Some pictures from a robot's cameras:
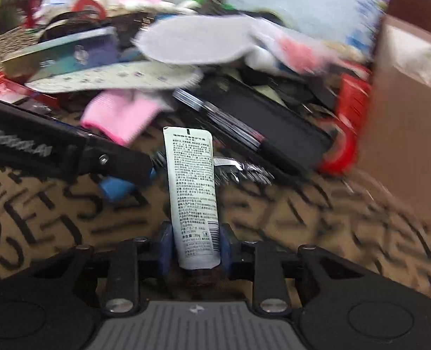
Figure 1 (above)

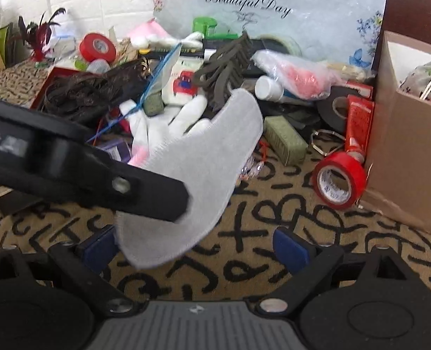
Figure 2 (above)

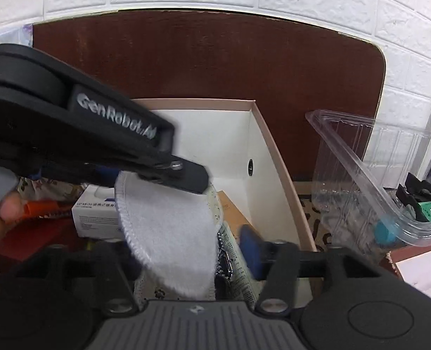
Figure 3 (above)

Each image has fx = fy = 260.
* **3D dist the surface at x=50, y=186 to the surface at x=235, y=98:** 233 millimetres
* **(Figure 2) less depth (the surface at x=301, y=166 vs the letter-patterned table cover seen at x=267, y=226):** The letter-patterned table cover seen at x=267, y=226
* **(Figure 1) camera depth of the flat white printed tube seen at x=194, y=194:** 139 millimetres
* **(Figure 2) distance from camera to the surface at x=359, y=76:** 312 millimetres
